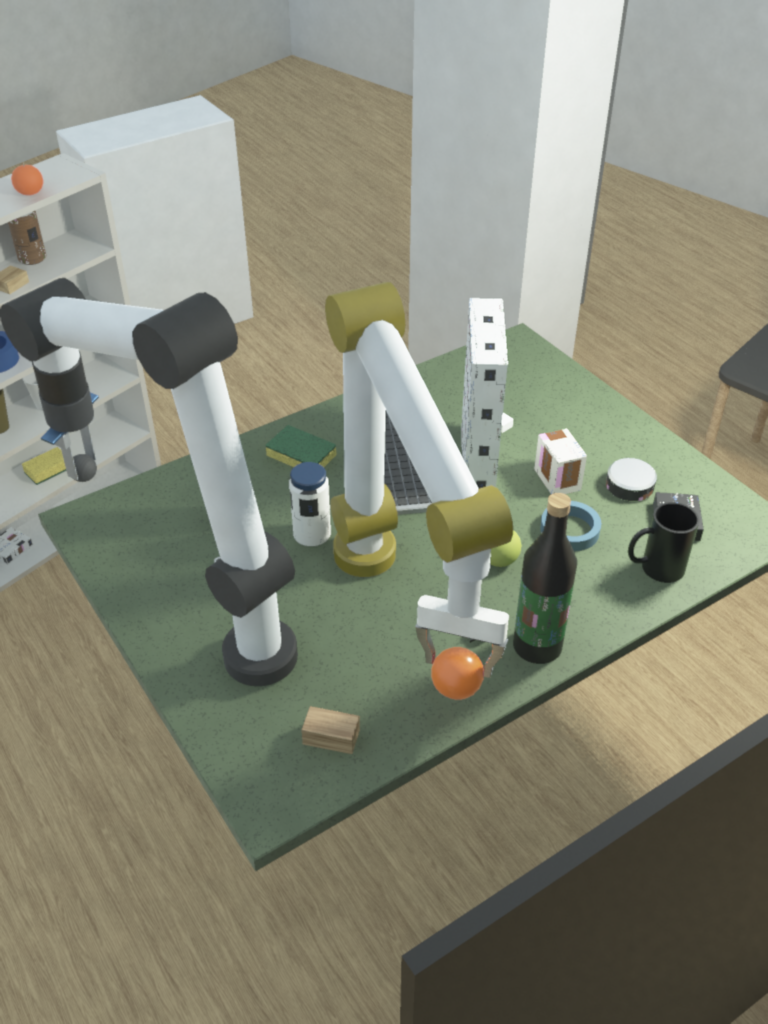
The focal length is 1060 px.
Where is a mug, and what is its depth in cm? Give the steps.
Pixel: (667, 544)
Opposite edges: (651, 577), (672, 502)
Span in pixels = sqrt((672 - 651)^2 + (577 - 502)^2) = 78 px
Physical span: about 12.7 cm
Distance from the camera = focal length * physical span / span in pixels = 1060 * 12.7 / 78 = 172.6 cm
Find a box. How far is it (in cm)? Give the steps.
Pixel: (560, 462)
Opposite edges: (536, 459), (584, 465)
Span in pixels = sqrt((584 - 536)^2 + (465 - 459)^2) = 48 px
Physical span: about 9.0 cm
Distance from the camera = focal length * physical span / span in pixels = 1060 * 9.0 / 48 = 198.8 cm
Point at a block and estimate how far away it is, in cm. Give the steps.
Pixel: (330, 730)
Opposite edges: (303, 724), (357, 735)
Span in pixels = sqrt((357 - 303)^2 + (735 - 724)^2) = 55 px
Physical span: about 7.7 cm
Distance from the camera = focal length * physical span / span in pixels = 1060 * 7.7 / 55 = 148.4 cm
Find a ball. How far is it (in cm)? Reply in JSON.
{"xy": [84, 467], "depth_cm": 168.6}
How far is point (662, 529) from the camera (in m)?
1.660
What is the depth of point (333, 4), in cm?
516.2
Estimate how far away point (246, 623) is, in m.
1.512
